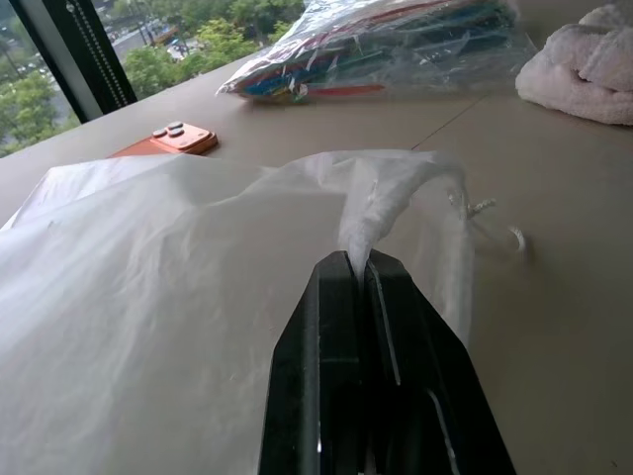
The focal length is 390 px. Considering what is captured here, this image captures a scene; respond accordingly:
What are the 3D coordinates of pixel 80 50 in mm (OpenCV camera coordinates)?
(-542, -436, 883)

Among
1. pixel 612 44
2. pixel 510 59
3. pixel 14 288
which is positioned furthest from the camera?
pixel 510 59

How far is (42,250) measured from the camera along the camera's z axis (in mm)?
186

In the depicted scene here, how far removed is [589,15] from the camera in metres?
0.317

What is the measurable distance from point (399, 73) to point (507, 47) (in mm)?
111

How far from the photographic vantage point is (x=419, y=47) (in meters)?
0.388

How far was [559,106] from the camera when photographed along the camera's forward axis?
0.942 ft

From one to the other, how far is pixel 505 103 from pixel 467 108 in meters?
0.031

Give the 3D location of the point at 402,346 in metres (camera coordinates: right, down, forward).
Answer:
(0.014, 0.017, 0.062)

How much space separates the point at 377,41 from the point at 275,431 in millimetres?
420

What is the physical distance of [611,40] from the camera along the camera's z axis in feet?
0.850

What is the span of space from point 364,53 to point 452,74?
0.093 metres

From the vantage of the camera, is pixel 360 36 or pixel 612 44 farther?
pixel 360 36

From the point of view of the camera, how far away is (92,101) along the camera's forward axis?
0.928 m

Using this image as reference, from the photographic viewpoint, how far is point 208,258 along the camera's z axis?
141 mm

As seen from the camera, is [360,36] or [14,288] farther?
[360,36]

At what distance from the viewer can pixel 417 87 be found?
1.186 feet

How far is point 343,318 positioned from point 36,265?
0.174 meters

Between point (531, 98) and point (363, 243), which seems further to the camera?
point (531, 98)

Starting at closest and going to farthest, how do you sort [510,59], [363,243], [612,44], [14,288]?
1. [363,243]
2. [14,288]
3. [612,44]
4. [510,59]

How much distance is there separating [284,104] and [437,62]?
0.165 meters

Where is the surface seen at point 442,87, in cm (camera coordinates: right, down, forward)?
(11.5, -14.0, 35.5)

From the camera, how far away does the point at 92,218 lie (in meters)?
0.195
